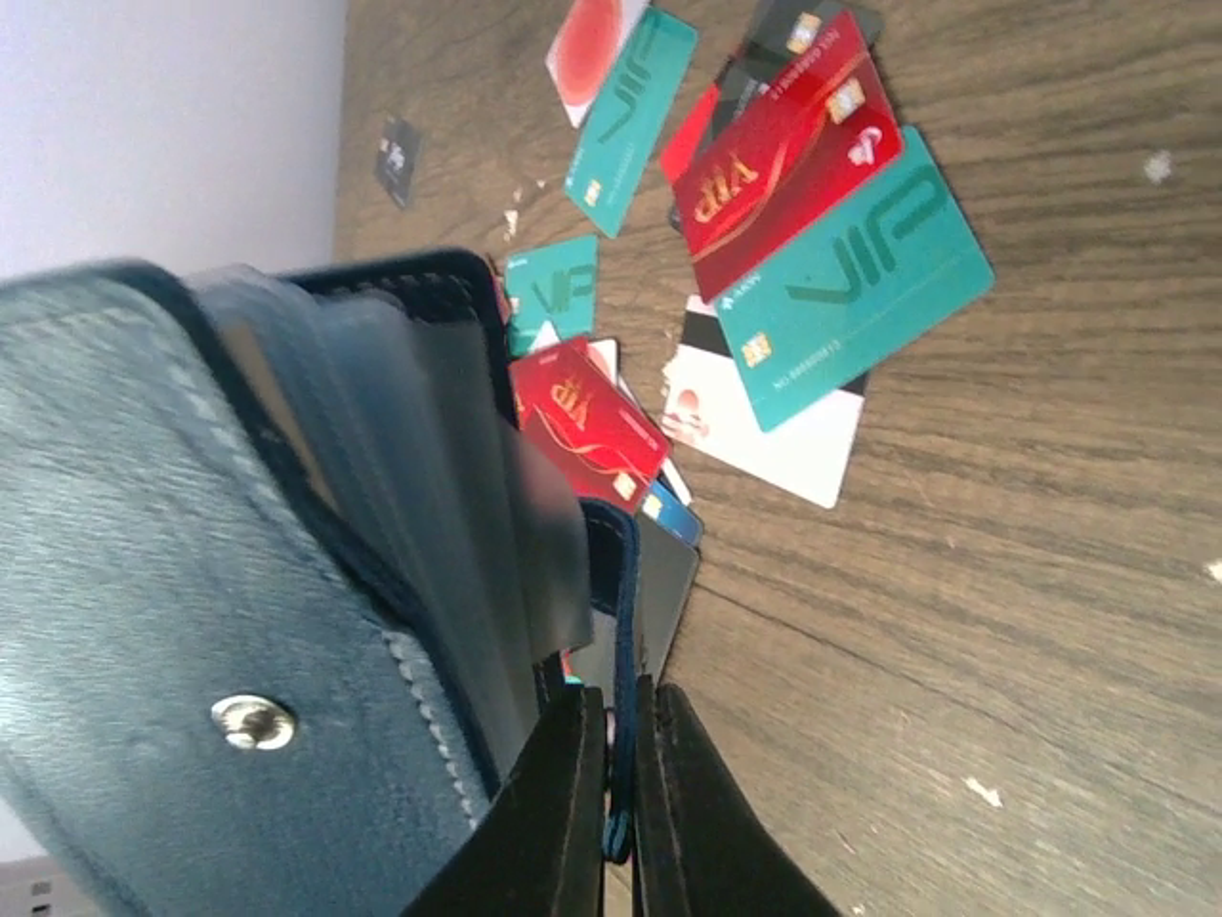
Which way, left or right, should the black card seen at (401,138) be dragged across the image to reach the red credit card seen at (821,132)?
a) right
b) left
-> a
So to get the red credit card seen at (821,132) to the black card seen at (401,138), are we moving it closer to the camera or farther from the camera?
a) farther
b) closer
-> a
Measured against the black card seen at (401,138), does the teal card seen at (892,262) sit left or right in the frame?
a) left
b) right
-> b
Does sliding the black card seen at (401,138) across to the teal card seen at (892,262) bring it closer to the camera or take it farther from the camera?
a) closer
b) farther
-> a
